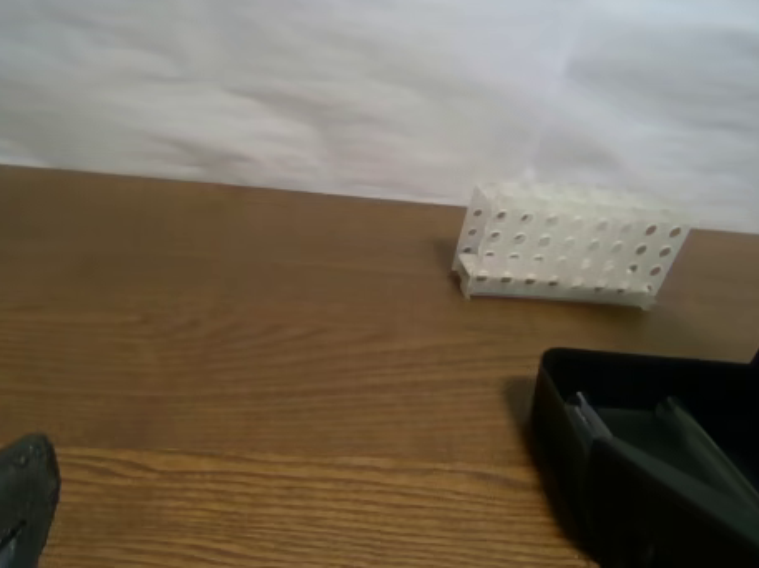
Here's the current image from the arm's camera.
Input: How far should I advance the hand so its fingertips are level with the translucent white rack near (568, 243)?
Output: 35.5 centimetres.
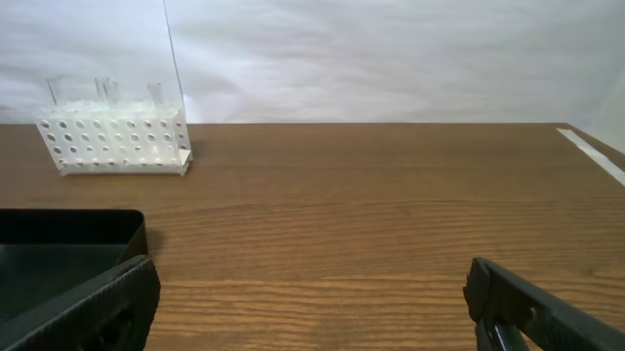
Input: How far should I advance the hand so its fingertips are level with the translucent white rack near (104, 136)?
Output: 29.6 centimetres.
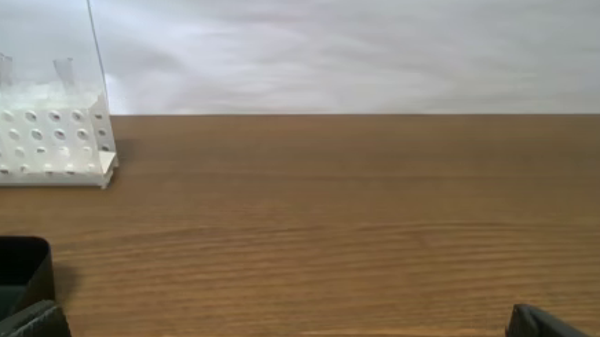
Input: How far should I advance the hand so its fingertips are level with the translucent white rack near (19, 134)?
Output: 29.8 centimetres.
